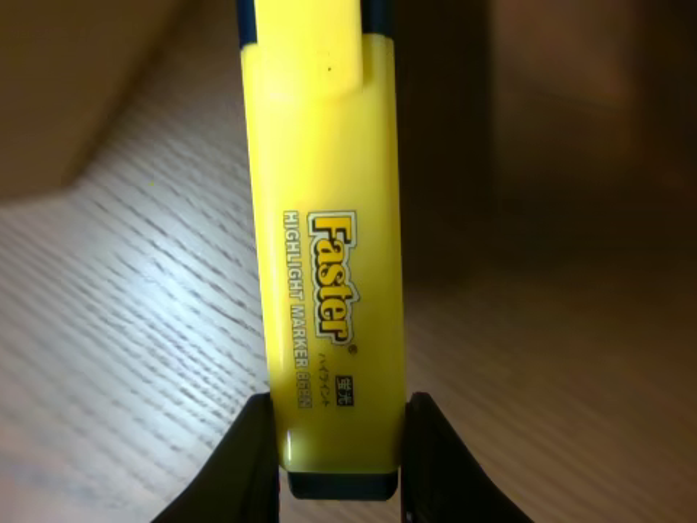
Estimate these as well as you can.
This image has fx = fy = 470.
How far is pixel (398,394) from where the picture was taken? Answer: ~8.3cm
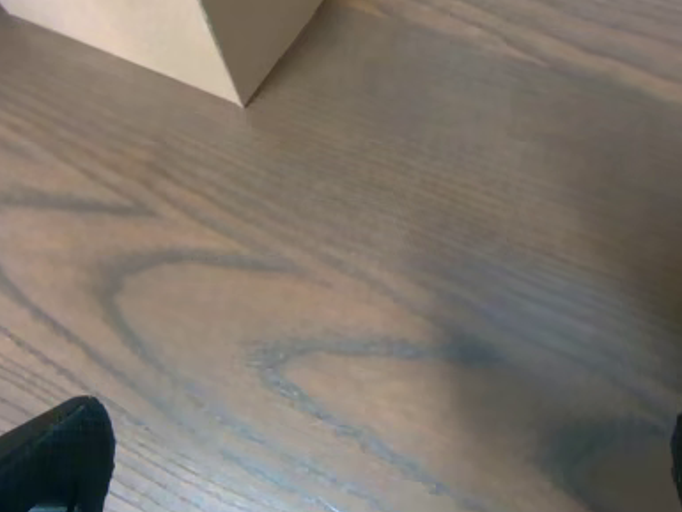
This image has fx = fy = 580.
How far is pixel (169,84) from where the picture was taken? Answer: ~35.7cm
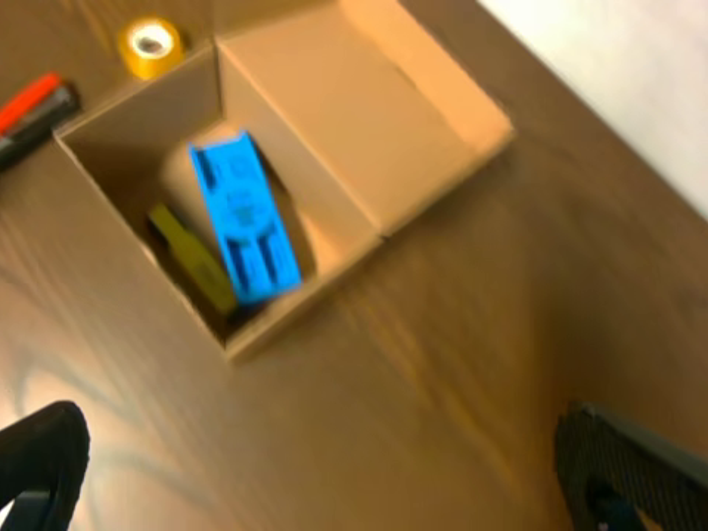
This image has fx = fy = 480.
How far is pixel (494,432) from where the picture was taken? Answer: ~41.5cm
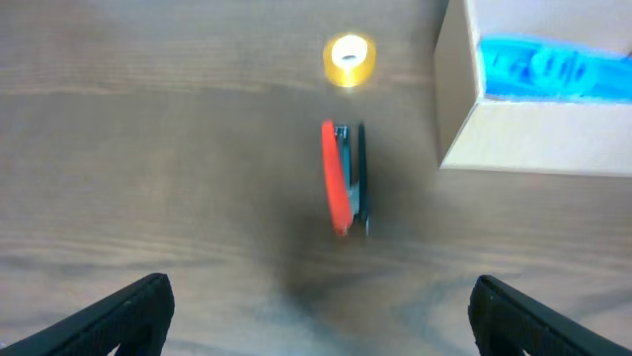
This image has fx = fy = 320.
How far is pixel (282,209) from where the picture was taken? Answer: ~28.7cm
